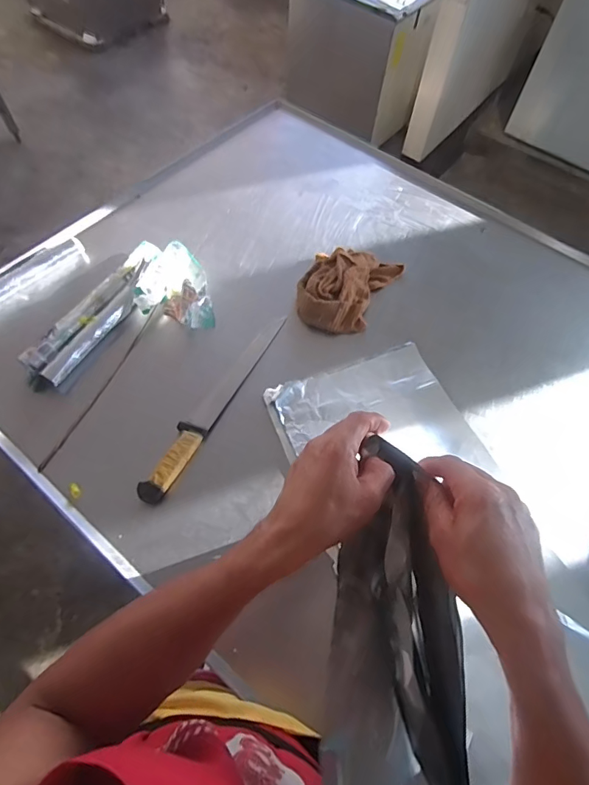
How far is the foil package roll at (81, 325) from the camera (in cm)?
83.6
